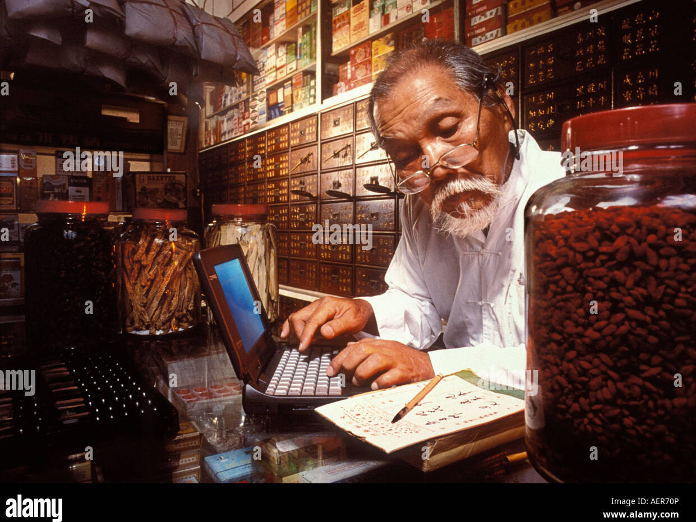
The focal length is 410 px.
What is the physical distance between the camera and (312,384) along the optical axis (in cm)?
59

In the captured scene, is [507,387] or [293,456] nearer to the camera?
[293,456]

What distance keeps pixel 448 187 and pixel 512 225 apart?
0.27 metres

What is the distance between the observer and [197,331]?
3.54 feet

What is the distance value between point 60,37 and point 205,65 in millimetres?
412

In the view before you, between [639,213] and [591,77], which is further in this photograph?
[591,77]

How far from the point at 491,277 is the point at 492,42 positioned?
1337mm

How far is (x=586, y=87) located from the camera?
1583 millimetres

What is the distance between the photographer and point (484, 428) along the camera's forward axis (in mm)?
417

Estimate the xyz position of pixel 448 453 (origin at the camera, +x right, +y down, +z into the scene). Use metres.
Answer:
(0.10, 0.19, 0.40)

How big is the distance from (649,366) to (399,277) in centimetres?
107

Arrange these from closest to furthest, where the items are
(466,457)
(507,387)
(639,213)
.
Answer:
(639,213)
(466,457)
(507,387)

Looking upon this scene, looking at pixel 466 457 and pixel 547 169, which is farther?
pixel 547 169

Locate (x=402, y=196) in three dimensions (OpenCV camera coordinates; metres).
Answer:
(0.32, -0.37, 2.37)

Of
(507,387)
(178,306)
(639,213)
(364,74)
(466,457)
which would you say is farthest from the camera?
(364,74)

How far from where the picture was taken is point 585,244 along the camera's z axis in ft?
1.06

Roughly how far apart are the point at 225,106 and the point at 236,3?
92 centimetres

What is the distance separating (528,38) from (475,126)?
115 cm

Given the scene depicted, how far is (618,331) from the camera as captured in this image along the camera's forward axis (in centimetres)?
31

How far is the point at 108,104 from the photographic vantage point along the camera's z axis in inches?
55.2

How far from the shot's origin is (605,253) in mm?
315

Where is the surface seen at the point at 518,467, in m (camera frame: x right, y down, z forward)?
(0.17, 0.21, 0.42)

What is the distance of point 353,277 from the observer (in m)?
2.79
